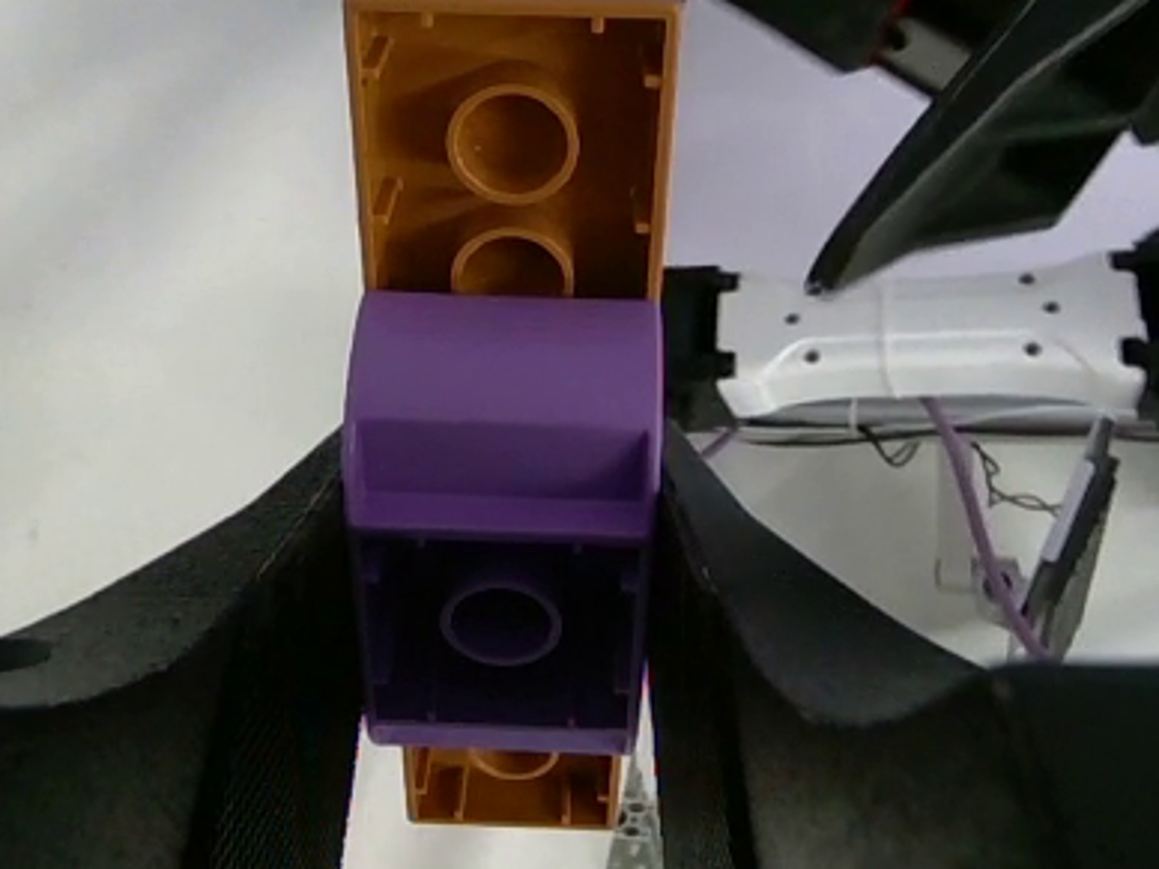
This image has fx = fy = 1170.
Estimate the distance from the camera to the purple lego at (503,416). Report lengths in centimeters. Roughly is fine.
Answer:
11 centimeters.
How wide is the purple lego at (503,416) where the fingers would close on it (centimeters)? Roughly is fine.
Answer:
3 centimeters.
